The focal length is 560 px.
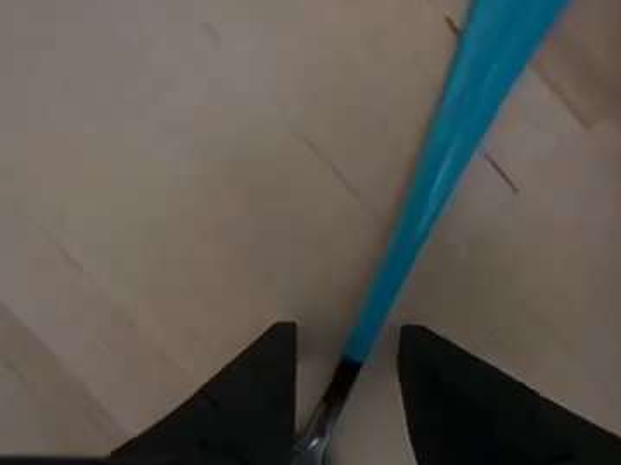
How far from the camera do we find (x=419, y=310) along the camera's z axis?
4.11 inches

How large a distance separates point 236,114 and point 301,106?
12 millimetres

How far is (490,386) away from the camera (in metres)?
0.076

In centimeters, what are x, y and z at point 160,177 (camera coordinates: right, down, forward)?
(-2.8, -1.0, 10.5)

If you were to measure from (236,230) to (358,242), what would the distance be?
23 mm

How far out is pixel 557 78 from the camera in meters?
0.097

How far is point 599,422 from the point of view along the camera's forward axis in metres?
0.104

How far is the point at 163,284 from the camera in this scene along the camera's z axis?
0.107 meters

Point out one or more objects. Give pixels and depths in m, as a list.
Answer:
- blue fork (478,130): 0.098 m

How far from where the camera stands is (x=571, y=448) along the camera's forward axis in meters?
0.059

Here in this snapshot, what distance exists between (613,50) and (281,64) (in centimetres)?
5.7

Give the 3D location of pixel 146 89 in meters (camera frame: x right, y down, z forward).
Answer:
(-0.030, -0.026, 0.103)

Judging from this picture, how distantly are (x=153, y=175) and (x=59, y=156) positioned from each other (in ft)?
0.060

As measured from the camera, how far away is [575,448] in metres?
0.059

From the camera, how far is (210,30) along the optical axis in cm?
10.1
